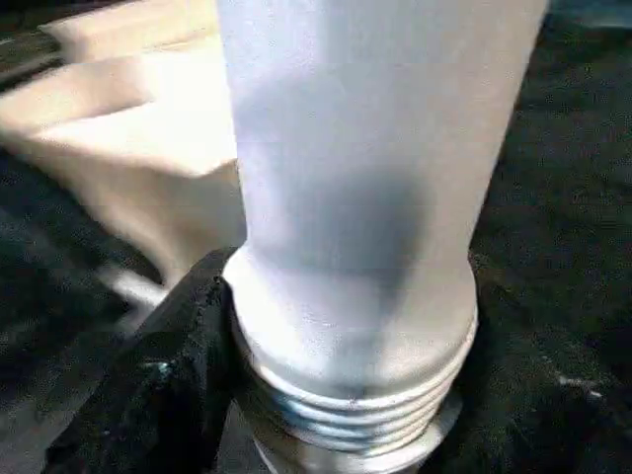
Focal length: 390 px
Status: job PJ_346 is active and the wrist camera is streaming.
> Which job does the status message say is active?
The active job is PJ_346.
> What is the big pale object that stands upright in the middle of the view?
It is a smooth, rounded tube-like object that flares out near its lower end.
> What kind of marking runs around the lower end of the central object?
Raised horizontal rings, like ridges or screw threads, run around it.
> Depth to the spot at pixel x=355, y=228, please. Report lengths in centimetres. Leave out the unit.
5.6
> For this image, is point x=352, y=96 less than 7 cm away from the camera? Reply YES or NO.
YES
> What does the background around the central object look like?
It is mostly dark and blurry, with a pale tan, folded-looking item at the upper left.
